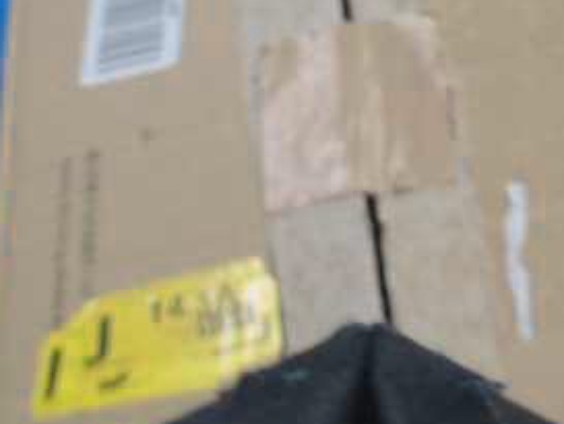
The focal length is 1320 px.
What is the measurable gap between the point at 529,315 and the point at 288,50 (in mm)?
115

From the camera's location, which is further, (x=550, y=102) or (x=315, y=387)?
(x=550, y=102)

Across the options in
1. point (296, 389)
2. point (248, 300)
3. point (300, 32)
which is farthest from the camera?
point (300, 32)

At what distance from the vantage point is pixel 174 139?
0.35 m

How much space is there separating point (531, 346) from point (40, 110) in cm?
16.5

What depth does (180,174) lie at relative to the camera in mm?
340

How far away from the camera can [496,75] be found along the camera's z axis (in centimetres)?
33.2

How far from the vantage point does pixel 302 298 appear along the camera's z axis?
0.30m

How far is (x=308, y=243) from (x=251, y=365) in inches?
1.39

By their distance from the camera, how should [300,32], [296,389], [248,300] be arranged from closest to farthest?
[296,389] < [248,300] < [300,32]

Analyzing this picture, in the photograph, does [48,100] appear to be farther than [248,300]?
Yes

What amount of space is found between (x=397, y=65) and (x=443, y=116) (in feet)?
0.08

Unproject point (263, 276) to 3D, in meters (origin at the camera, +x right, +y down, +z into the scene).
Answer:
(-0.004, 0.015, 0.309)

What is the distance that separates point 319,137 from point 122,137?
5.6cm

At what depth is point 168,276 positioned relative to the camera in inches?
12.49

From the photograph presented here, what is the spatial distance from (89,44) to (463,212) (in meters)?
0.14

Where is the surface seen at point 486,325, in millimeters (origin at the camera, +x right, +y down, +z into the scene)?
(44, 24, 282)

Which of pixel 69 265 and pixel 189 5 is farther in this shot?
pixel 189 5

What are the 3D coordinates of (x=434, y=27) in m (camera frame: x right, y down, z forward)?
(0.040, -0.049, 0.350)

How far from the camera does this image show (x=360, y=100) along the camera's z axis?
0.34 meters

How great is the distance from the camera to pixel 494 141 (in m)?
0.32

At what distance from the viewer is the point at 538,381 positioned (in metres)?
0.27

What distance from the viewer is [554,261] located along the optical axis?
288 millimetres
